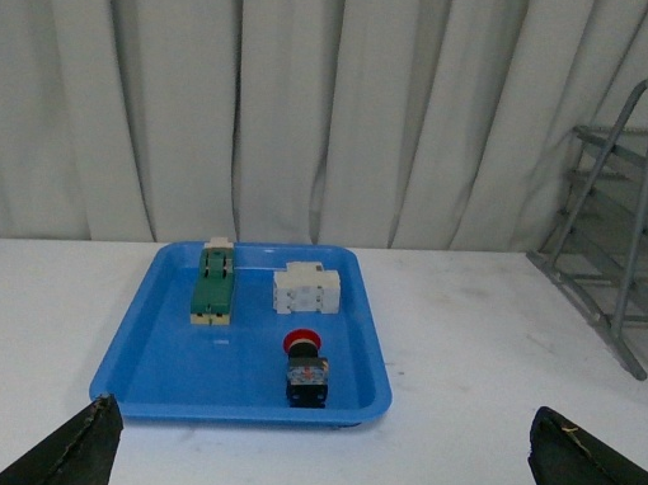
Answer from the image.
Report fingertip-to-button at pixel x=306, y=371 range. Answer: 359mm
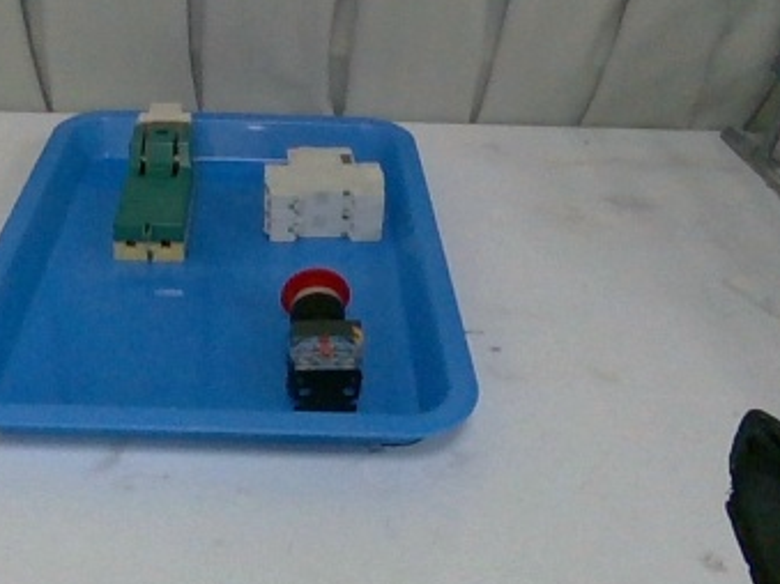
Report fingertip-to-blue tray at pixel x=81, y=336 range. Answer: 430mm
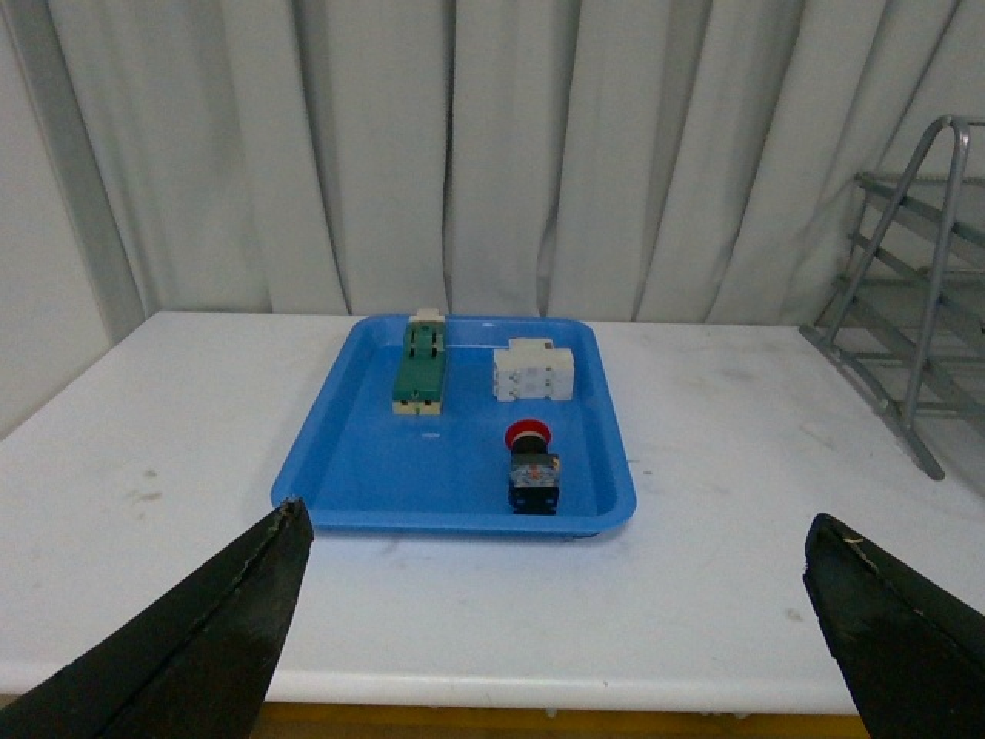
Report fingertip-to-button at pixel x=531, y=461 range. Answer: 367mm
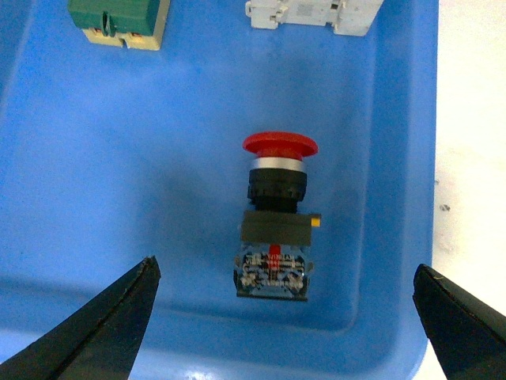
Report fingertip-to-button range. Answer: 44mm
